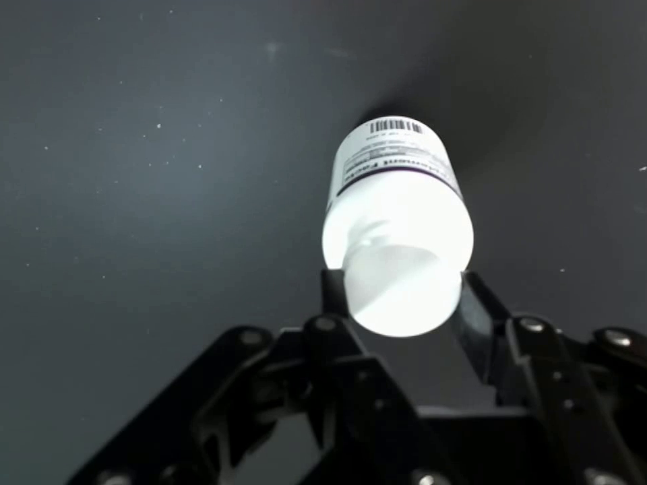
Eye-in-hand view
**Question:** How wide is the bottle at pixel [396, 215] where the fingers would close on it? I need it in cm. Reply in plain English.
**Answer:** The bottle at pixel [396, 215] has a width of 5.2cm.

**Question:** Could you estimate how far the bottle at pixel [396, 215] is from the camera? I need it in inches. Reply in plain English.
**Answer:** The bottle at pixel [396, 215] sits 6.4in from the camera.

